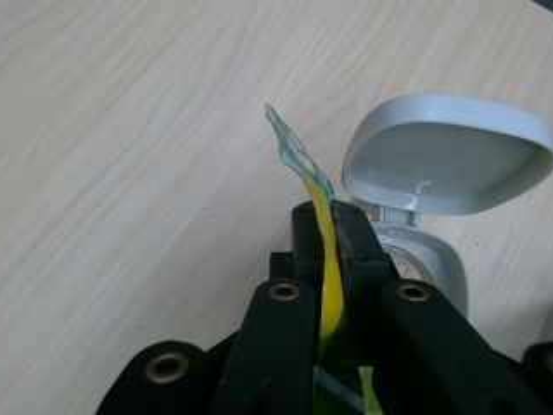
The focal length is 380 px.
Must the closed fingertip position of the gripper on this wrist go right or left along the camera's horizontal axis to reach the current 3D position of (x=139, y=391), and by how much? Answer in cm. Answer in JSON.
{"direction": "left", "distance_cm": 3.4}

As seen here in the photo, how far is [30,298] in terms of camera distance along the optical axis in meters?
0.27

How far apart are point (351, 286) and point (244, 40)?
308mm

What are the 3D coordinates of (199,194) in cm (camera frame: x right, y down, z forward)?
(-5.9, -1.0, 29.4)

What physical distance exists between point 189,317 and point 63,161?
6.16 inches

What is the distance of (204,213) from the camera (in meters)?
0.29

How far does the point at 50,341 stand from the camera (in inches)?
10.20

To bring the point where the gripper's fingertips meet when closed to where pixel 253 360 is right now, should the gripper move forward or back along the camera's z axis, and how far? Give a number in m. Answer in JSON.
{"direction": "back", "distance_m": 0.057}

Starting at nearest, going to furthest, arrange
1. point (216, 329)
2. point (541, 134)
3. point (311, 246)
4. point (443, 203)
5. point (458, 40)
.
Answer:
point (311, 246)
point (541, 134)
point (443, 203)
point (216, 329)
point (458, 40)

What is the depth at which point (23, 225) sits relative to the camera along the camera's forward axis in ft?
0.92

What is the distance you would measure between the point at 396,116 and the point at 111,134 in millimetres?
252

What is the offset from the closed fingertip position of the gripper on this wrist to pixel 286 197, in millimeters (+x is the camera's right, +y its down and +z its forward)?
(-7, -15, 183)

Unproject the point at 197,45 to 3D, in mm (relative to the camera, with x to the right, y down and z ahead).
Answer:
(-69, -143, 333)

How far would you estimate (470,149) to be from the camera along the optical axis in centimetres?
14.2

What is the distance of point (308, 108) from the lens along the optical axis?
320 mm

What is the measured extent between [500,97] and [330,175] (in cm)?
17.9

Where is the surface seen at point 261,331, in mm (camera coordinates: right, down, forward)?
(-2, 20, 62)

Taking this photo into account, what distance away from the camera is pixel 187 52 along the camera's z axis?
331mm

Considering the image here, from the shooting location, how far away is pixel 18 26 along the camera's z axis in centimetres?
33.0

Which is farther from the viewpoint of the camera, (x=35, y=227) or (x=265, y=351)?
(x=35, y=227)

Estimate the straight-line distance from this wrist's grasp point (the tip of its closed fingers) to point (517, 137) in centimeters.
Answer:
7.9

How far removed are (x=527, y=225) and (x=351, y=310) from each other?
29.0 cm

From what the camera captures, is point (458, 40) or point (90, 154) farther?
point (458, 40)

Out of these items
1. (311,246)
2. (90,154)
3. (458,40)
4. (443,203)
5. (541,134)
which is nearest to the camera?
(311,246)

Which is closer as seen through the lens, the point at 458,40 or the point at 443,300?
the point at 443,300

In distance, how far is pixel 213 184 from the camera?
29.7cm

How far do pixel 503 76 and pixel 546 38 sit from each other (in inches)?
2.74
